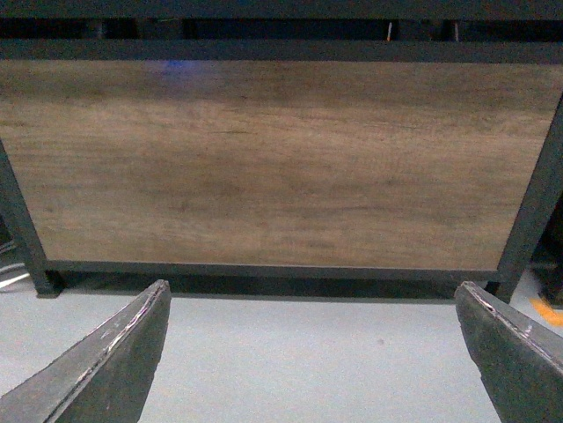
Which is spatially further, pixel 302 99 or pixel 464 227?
pixel 464 227

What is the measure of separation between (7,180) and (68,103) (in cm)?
21.0

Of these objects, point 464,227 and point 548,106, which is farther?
point 464,227

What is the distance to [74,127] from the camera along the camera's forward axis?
590 millimetres

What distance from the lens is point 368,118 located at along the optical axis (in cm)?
57.2

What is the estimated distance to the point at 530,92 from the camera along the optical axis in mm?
538

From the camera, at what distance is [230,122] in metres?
0.58

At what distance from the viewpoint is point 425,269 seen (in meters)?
0.72

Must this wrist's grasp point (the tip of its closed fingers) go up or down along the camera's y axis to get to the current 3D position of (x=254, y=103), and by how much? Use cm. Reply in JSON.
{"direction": "up", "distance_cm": 20.4}

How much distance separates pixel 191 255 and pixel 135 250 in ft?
0.38

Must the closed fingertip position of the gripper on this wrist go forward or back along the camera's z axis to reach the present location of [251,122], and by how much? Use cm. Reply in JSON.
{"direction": "forward", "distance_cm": 48.1}

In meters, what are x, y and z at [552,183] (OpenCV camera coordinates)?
(0.481, -0.057, 0.615)

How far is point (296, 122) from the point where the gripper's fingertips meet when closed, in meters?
0.51

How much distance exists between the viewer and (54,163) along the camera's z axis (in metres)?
0.63

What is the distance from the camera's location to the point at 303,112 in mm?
571

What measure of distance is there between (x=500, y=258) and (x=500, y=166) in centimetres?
21.1

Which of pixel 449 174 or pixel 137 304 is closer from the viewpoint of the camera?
pixel 137 304

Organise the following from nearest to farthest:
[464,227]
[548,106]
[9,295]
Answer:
[548,106]
[464,227]
[9,295]

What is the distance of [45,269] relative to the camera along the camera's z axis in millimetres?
766

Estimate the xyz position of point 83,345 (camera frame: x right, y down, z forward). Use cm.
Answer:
(-4.1, 2.7, 7.2)

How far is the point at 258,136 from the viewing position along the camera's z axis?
0.59 metres

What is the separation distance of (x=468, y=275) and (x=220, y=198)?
1.751 feet

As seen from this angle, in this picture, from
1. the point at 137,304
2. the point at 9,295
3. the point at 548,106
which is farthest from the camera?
the point at 9,295

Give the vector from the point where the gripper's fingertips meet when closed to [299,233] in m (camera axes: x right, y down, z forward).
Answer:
(0.028, 0.012, 0.590)

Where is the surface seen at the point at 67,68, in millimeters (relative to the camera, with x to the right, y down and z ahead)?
(-338, -232, 547)

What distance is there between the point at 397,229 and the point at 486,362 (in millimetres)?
618

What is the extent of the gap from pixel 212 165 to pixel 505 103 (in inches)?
18.56
